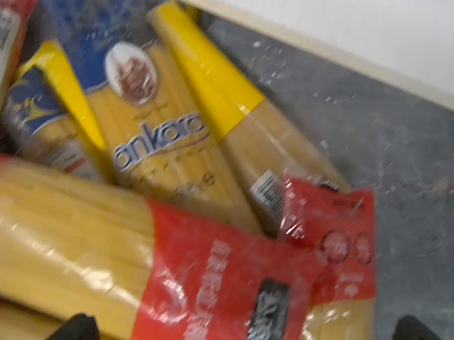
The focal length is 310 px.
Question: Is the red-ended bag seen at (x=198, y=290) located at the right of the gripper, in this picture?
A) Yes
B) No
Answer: B

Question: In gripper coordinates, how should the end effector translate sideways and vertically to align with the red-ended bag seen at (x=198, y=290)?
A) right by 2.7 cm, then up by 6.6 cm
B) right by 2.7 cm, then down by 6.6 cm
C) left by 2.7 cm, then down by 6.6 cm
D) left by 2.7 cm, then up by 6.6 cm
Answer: C

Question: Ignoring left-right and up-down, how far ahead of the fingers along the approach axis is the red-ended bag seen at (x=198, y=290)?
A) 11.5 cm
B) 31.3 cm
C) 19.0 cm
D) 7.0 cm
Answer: D

